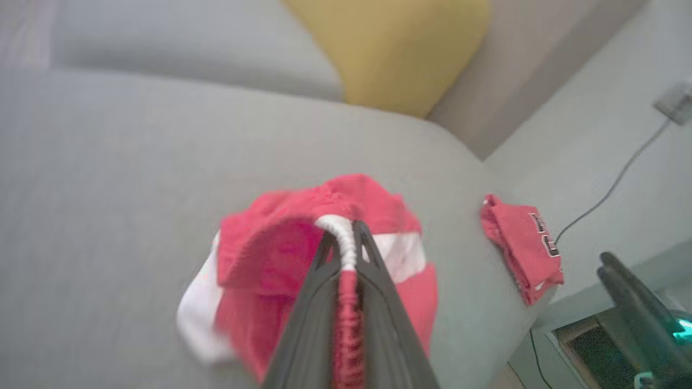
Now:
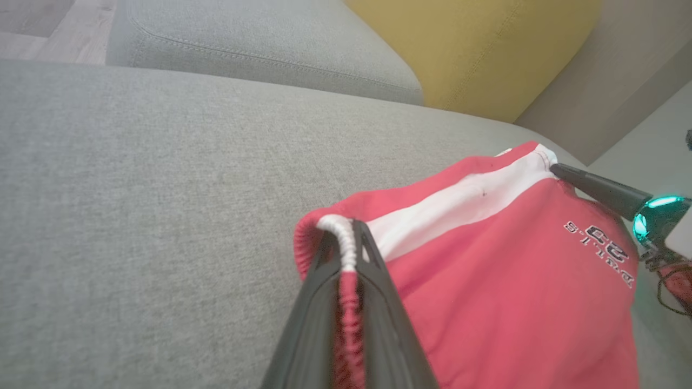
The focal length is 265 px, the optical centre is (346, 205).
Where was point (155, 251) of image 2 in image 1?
[105, 175]
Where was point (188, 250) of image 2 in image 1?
[125, 176]
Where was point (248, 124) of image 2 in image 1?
[168, 109]
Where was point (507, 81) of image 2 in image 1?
[411, 81]
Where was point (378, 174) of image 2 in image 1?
[260, 145]
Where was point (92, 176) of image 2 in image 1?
[65, 137]
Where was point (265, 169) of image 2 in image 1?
[176, 138]
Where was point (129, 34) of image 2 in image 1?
[74, 32]
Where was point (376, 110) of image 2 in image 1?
[276, 102]
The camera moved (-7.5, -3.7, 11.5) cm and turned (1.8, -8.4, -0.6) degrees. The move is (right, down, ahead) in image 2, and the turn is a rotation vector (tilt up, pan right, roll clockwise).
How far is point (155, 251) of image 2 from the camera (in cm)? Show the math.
Match in image 1: (105, 175)
Lens distortion: too large to triangulate
Estimated depth: about 10.5 cm
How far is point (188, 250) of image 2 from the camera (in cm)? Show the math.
Match in image 1: (125, 176)
Lens distortion: too large to triangulate
Estimated depth: about 11.1 cm
